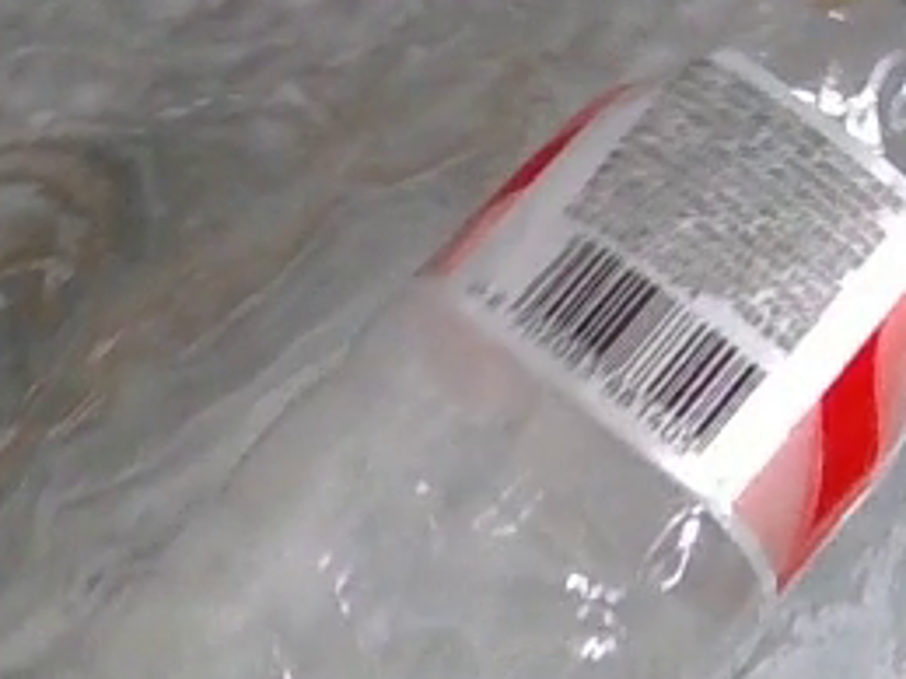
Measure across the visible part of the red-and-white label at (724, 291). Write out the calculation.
True size ≈ 4.7 cm
Edges: (608, 426), (855, 140)
Size in the image = √((855 − 608)² + (426 − 140)²) = 378 px
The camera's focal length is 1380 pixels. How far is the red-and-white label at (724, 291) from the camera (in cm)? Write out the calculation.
Depth = focal length × true size / size in the image = 1380 × 4.7 / 378 = 17.2 cm
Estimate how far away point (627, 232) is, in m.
0.164
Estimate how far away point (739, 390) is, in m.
0.157
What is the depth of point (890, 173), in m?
0.165
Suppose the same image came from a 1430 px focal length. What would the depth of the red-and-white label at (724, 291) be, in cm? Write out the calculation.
Depth = focal length × true size / size in the image = 1430 × 4.7 / 378 = 17.8 cm
